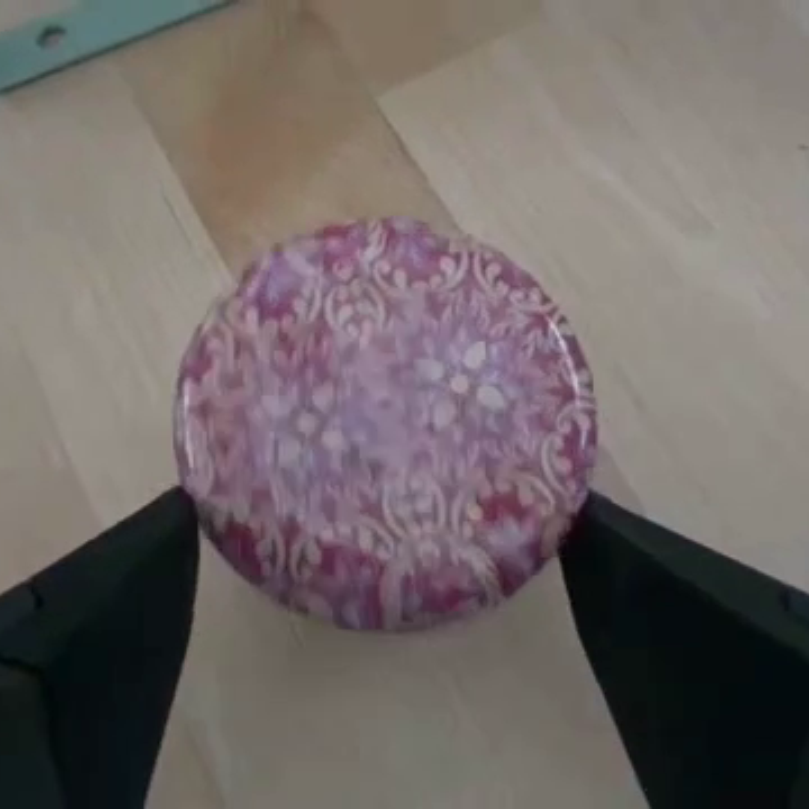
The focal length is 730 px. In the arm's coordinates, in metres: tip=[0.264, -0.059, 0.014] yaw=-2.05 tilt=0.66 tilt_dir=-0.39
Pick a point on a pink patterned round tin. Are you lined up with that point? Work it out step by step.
Pink patterned round tin: at (383, 419)
Where the gripper would land if lowered straight down: (389, 524)
Error right in the picture: about -0.001 m
Error up in the picture: about 0.012 m
Picture right, in the arm's axes = (cos(yaw), sin(yaw)) = (cos(-2.05), sin(-2.05)) = (-0.461, -0.887)
Picture up, in the arm's axes = (-sin(yaw), cos(yaw)) = (0.887, -0.461)
Move = error right * picture right + error up * picture up = -0.001 * (-0.461, -0.887) + 0.012 * (0.887, -0.461) = (0.011, -0.005) m
Target = tip + move = (0.264, -0.059) + (0.011, -0.005) = (0.275, -0.064) m
Length of the move = sqrt(0.011^2 + (-0.005)^2) = 0.012 m
Lined up (within 0.02 m)? 0.012 < 0.02, so yes
